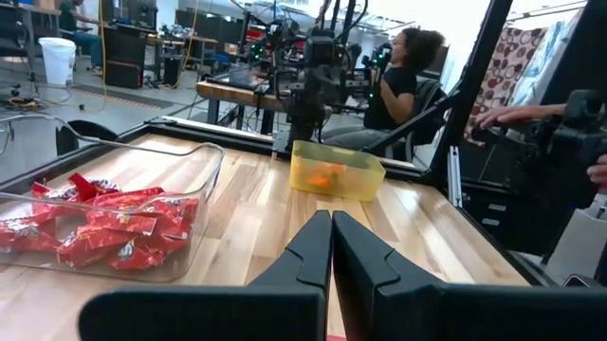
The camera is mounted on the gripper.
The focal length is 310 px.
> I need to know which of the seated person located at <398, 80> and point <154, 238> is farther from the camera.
the seated person located at <398, 80>
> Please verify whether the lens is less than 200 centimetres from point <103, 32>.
no
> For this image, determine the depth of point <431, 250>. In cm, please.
48.4 centimetres
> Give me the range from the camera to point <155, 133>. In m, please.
0.744 metres
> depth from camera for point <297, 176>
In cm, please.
59.5 centimetres
